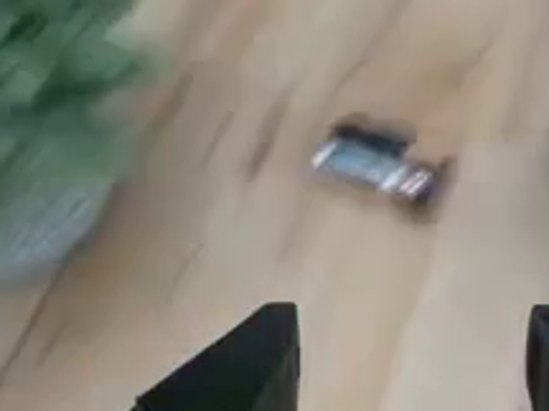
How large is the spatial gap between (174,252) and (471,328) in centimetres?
11.5

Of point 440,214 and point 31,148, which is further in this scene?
point 440,214

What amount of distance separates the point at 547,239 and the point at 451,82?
88 mm

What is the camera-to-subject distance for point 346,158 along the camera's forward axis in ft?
1.059

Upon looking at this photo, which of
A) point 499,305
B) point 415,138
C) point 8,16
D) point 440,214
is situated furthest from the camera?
point 415,138

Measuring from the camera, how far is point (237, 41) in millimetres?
380

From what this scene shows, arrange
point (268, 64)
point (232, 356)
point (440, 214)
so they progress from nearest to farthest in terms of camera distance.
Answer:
point (232, 356)
point (440, 214)
point (268, 64)

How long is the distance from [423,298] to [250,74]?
133 mm

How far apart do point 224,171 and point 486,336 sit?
0.405ft

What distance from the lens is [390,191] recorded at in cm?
31.4

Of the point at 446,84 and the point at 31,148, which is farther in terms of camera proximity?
the point at 446,84

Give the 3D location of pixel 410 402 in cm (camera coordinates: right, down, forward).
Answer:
(4.6, 6.6, 27.4)

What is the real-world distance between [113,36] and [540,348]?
18.3 centimetres

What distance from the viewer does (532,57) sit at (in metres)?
0.360

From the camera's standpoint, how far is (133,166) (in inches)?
13.53

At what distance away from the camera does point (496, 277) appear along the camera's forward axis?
29.8cm

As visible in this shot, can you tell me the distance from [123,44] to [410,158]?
0.409ft

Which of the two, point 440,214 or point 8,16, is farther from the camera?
point 440,214

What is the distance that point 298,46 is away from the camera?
0.375 m

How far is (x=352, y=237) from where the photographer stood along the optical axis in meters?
0.314

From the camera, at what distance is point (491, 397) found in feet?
0.893

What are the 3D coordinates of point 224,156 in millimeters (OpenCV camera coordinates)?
(-20, -21, 343)

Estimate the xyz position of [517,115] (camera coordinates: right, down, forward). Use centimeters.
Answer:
(10.3, -3.8, 34.1)
